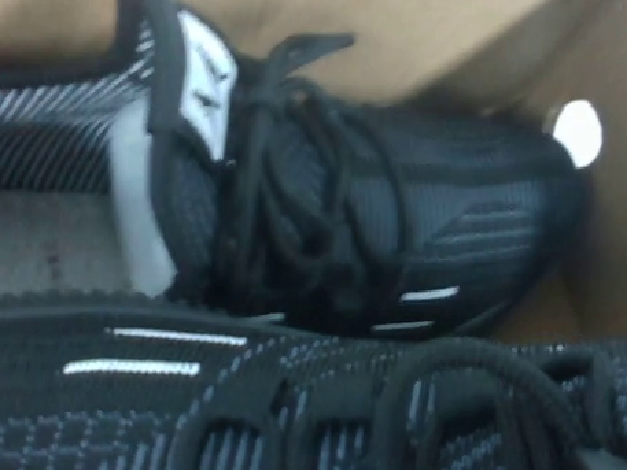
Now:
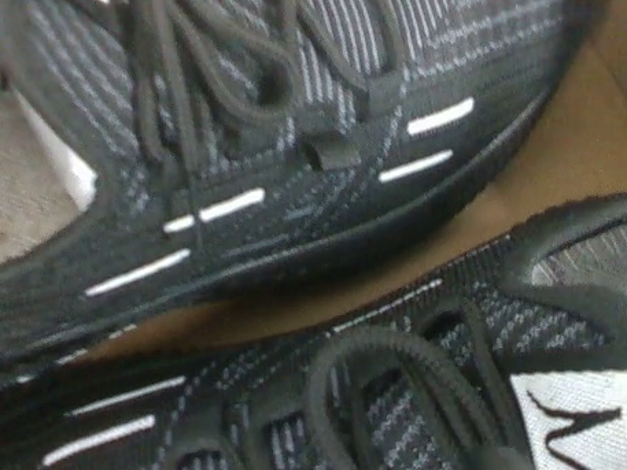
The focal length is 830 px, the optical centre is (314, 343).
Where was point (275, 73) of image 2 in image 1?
[319, 236]
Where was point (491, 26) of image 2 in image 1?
[481, 239]
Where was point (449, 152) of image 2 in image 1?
[431, 322]
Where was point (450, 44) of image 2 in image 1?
[448, 244]
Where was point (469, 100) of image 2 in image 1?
[455, 288]
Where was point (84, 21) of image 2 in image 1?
[203, 173]
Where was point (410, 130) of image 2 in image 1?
[405, 299]
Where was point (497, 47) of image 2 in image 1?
[483, 255]
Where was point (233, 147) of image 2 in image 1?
[274, 279]
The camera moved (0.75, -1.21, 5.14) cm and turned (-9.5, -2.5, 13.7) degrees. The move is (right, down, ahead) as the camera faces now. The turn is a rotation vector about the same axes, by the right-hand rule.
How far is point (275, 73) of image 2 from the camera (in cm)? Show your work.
Same point in image 1: (319, 236)
Lens distortion: small
With the camera's turn undone = (319, 236) rotated by (9.5, 2.5, -13.7) degrees = (313, 90)
Shift in x = 313 - 275 = 38 px
Pixels from centre = 313 - 314 = -1 px
Depth = (focal length * move right - pixels from centre * move ahead) / shift = (830 * 0.75 - (-1) * 5.14) / 38 = (622.5 - (-5.14)) / 38 = 627.64 / 38 = 16.5 cm
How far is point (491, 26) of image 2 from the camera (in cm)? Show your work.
Same point in image 1: (481, 239)
Lens distortion: small
With the camera's turn undone = (481, 239) rotated by (9.5, 2.5, -13.7) degrees = (478, 51)
Shift in y = 51 - 26 = 25 px
Pixels from centre = 51 - 343 = -292 px
Depth = (focal length * move down - pixels from centre * move ahead) / shift = (830 * (-1.21) - (-292) * 5.14) / 25 = (-1004.3 - (-1500.88)) / 25 = 496.58 / 25 = 19.9 cm
